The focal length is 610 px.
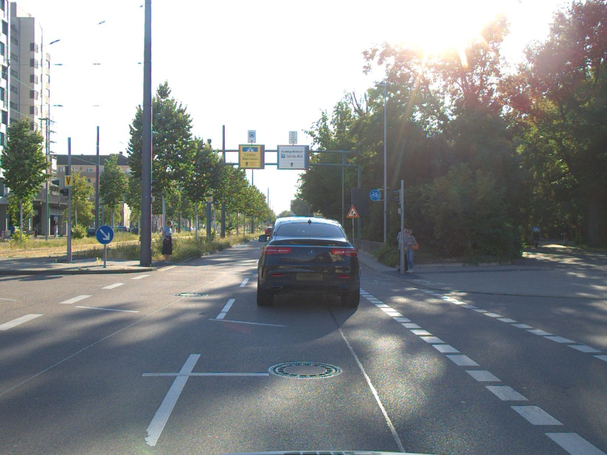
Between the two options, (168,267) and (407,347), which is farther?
(168,267)

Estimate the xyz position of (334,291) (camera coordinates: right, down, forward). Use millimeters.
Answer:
(555, 1085, 10885)

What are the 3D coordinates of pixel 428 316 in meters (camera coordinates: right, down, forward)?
(2.22, 1.50, 10.91)

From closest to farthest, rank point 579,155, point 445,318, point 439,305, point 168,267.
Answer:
point 445,318, point 439,305, point 168,267, point 579,155

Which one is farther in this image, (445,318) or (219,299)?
(219,299)

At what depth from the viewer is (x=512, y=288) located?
54.3ft

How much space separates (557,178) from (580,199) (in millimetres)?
4552

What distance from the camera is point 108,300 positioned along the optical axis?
40.5 ft

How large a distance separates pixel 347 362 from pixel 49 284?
34.9ft

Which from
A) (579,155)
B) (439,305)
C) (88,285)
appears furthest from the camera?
(579,155)

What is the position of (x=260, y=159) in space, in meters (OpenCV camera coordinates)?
(-3.10, -4.74, 44.34)

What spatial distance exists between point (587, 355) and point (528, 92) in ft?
144

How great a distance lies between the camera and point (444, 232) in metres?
27.9

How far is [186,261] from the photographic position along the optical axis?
88.1 feet

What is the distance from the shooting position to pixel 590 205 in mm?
49489

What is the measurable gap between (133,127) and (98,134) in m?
27.5

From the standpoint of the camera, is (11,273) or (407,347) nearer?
(407,347)

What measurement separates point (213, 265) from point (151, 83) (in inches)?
288

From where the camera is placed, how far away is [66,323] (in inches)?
365

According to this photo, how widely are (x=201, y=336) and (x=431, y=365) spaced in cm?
330

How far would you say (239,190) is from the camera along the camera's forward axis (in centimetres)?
5934

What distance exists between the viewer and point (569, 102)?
43.5 meters

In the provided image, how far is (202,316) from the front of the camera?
10268mm
